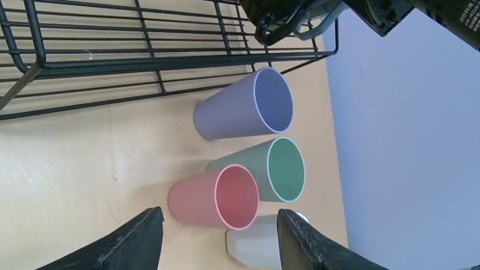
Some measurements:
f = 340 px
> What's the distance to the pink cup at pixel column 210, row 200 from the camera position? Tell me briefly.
Estimated at 381 mm.
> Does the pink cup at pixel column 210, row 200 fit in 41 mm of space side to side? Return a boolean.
False
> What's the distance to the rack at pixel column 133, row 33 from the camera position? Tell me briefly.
Looks like 436 mm.
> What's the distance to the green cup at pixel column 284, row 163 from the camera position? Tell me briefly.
Somewhere near 483 mm.
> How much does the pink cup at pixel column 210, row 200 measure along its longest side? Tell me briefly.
About 118 mm, I think.
